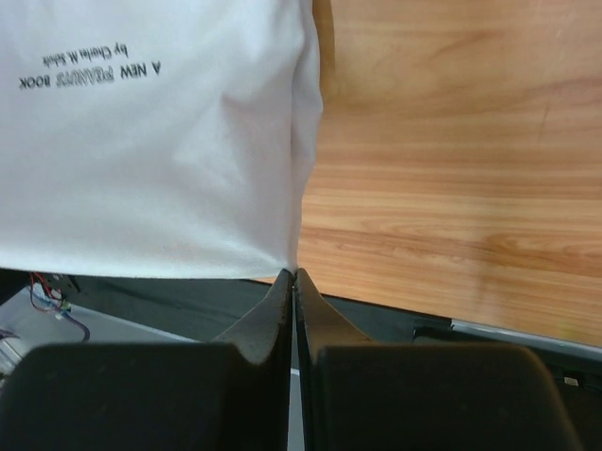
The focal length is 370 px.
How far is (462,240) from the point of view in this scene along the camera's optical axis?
0.735 feet

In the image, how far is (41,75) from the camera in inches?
8.99

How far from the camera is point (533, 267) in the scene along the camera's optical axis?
21.6 cm

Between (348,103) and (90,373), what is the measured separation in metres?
0.190

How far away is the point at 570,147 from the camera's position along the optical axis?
172 millimetres

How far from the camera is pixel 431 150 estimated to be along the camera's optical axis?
0.198 metres

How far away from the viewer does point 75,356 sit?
3.3cm

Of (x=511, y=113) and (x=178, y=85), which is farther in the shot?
(x=178, y=85)

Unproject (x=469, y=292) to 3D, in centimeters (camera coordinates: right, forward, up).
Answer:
(11.3, 24.5, -4.5)

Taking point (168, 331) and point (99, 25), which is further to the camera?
point (168, 331)

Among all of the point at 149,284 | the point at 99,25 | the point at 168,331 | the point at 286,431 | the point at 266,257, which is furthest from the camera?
the point at 168,331

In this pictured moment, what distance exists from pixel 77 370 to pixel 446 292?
25.4cm

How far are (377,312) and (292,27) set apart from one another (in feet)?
0.688

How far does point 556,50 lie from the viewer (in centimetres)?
15.2

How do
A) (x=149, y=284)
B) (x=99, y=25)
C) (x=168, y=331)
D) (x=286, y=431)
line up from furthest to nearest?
(x=168, y=331) → (x=149, y=284) → (x=99, y=25) → (x=286, y=431)

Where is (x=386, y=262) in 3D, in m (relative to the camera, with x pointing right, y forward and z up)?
(0.060, 0.258, -0.026)

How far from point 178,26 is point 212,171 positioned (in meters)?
0.082

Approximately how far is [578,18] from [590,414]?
0.215 m

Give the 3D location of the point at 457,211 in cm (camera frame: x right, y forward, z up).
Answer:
(9.1, 21.4, 0.8)

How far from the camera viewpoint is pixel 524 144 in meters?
0.178

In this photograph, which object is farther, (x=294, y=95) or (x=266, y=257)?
(x=294, y=95)

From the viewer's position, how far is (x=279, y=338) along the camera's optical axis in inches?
3.08

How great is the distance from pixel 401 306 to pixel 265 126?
0.173m
